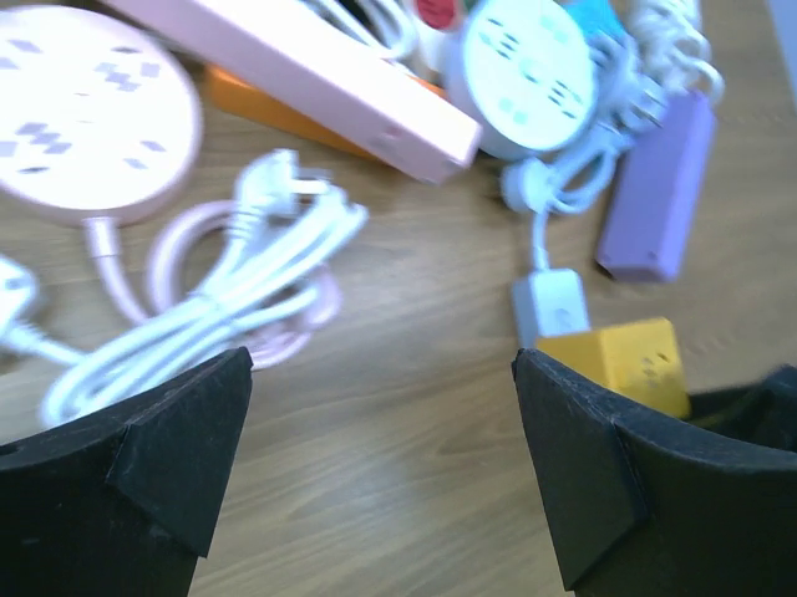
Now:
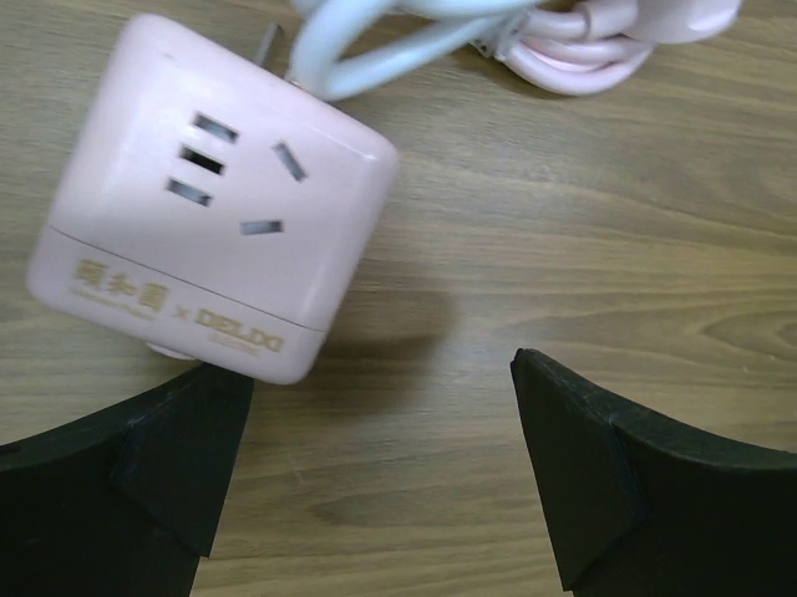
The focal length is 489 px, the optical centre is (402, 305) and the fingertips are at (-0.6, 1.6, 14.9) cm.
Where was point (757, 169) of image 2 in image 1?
[427, 342]
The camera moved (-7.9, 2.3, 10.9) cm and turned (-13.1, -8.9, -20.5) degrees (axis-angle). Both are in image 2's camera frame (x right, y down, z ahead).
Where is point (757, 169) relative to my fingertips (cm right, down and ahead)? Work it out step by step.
In image 1: (427, 342)
Lens distortion: small
Corrected for the turn = (427, 342) rotated by (13.1, 8.9, 20.5) degrees = (509, 252)
Shift in x = 509 − 757 = -248 px
Pixels from centre = 509 − 402 = 107 px
Depth = (focal length × move right − pixels from centre × move ahead) / shift = (489 × (-7.9) − 107 × 10.9) / (-248) = (-3863.1 − 1166.3) / (-248) = -5029.4 / (-248) = 20.3 cm
Right of the camera ≈ 15.0 cm
Down from the camera ≈ -5.7 cm
From the fingertips = (right, down, depth) − fingertips = (15.0, -5.7, 20.3) − (-0.6, 1.6, 14.9) = (15.6, -7.3, 5.4) cm
Between the fingers? no
